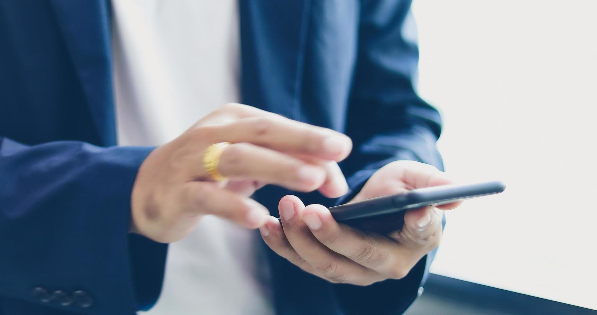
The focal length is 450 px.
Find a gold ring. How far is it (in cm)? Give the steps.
Location: (214, 160)
Endpoints: (213, 179), (215, 143)
Size in pixels = sqrt((215 - 213)**2 + (179 - 143)**2) = 36 px
Actual size ~ 2.2 cm
Distance from the camera = focal length * actual size / size in pixels = 450 * 2.2 / 36 = 27.5 cm
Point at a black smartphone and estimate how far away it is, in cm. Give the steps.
Location: (403, 202)
Endpoints: (278, 218), (504, 184)
Size in pixels = sqrt((504 - 278)**2 + (218 - 184)**2) = 229 px
Actual size ~ 13.4 cm
Distance from the camera = focal length * actual size / size in pixels = 450 * 13.4 / 229 = 26.3 cm
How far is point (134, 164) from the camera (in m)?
0.323
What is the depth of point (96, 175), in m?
0.328
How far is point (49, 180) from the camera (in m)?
0.341
